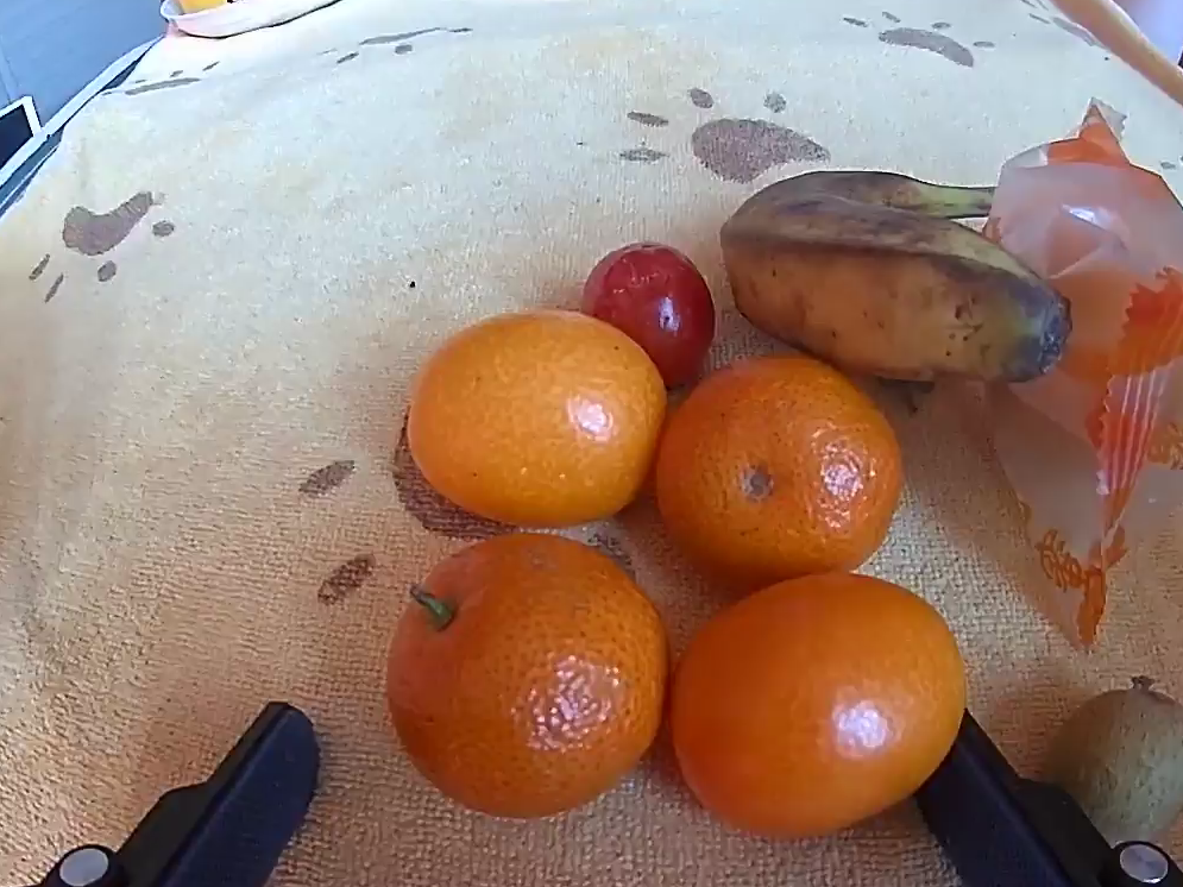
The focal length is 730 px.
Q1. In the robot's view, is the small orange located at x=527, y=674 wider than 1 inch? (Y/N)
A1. Y.

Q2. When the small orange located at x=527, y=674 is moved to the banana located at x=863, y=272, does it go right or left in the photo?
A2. Right.

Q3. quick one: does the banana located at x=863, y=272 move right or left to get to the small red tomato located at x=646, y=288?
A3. Left.

